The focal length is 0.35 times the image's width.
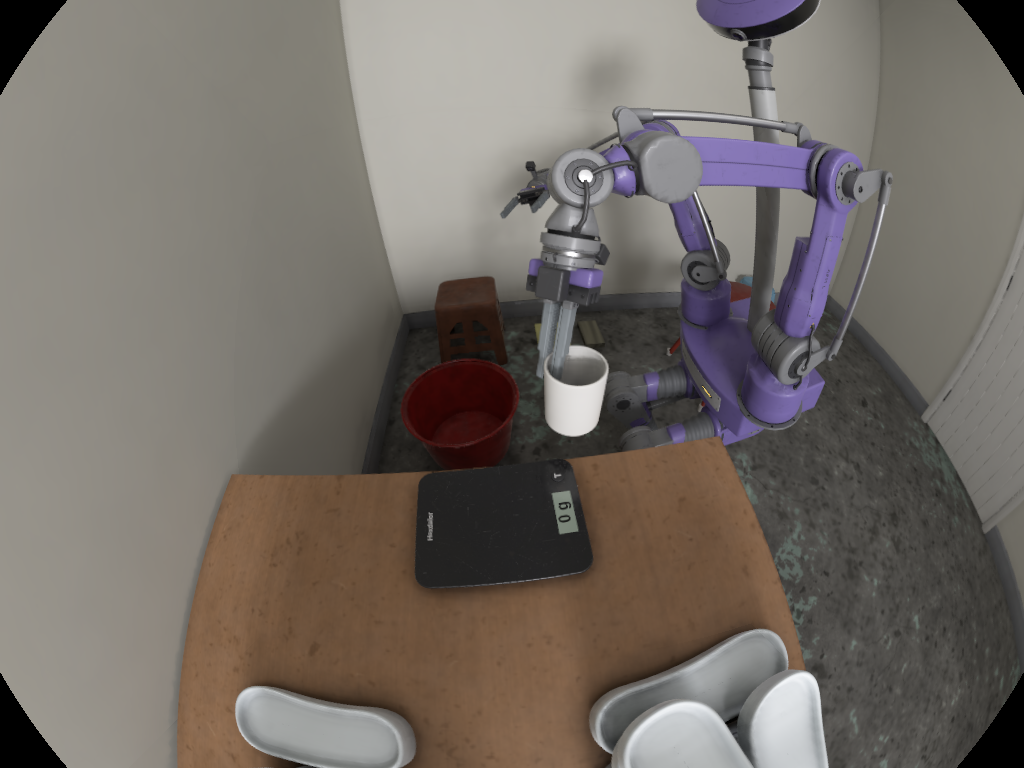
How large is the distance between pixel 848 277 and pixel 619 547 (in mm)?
2830

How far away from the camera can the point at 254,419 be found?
24.76 inches

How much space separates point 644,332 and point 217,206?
1864 millimetres

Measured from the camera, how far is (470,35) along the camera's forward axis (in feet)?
3.107

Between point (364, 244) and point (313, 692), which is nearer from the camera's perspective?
point (313, 692)

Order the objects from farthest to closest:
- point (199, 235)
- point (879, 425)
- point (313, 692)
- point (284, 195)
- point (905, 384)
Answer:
point (905, 384) → point (879, 425) → point (284, 195) → point (199, 235) → point (313, 692)

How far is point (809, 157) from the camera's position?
30.8 cm

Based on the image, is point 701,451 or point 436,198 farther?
point 436,198

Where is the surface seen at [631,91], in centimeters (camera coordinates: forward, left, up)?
(113.9, -53.4, 130.7)

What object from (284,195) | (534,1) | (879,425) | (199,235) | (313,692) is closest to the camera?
(313,692)

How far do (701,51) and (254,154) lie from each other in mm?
1836

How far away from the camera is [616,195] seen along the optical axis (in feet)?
4.952

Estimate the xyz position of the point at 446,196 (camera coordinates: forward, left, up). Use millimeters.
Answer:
(1474, 305, 874)

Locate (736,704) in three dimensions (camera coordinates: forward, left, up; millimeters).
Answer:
(219, -250, -357)

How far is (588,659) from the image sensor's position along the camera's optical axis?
30.7 cm

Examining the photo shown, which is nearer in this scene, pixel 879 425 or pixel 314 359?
pixel 314 359

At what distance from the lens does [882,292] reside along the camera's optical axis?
4.512 feet

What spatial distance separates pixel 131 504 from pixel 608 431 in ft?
4.678

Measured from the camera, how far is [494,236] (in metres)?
1.639

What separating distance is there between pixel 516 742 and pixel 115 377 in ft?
2.285

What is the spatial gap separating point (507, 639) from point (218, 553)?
483 mm

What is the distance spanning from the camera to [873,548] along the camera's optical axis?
766 millimetres

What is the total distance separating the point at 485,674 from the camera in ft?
0.992
